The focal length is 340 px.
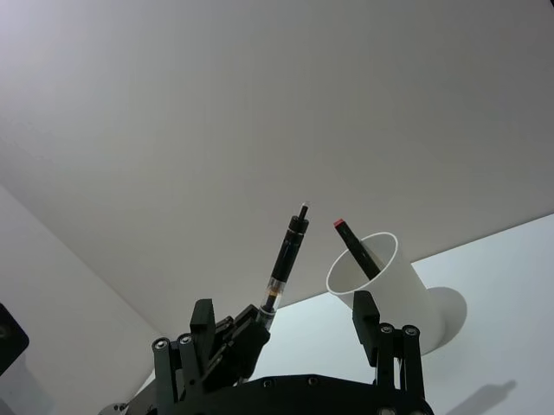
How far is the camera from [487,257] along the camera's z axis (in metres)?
0.398

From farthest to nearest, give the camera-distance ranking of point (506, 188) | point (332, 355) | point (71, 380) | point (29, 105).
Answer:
point (71, 380) > point (29, 105) > point (332, 355) > point (506, 188)

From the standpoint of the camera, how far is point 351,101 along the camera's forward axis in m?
0.405

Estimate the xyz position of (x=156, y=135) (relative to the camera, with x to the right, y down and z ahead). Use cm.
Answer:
(-19.3, -11.8, 54.9)

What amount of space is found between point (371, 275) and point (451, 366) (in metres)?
0.114

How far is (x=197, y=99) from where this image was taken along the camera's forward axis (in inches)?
18.99

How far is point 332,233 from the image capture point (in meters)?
0.524

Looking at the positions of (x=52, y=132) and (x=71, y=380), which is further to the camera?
(x=71, y=380)

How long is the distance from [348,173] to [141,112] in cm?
33.5

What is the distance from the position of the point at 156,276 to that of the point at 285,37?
1.998 ft

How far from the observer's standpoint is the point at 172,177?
58.8 centimetres

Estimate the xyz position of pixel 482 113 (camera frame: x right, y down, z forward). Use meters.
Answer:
(0.220, -0.101, 0.360)

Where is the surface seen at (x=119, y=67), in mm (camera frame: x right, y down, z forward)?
(-233, -211, 505)

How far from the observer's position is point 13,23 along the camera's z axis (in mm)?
537

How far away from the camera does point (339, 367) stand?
0.437 metres

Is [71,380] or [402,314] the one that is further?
[71,380]

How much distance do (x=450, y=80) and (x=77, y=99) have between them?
567 mm

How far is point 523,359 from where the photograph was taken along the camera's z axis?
29.3 cm

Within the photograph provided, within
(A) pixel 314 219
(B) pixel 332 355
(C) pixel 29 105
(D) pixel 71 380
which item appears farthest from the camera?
(D) pixel 71 380

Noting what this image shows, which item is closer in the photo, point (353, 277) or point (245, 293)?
point (353, 277)

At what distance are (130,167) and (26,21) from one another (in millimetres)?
265

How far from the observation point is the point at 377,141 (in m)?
0.419

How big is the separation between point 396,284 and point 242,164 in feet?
0.953
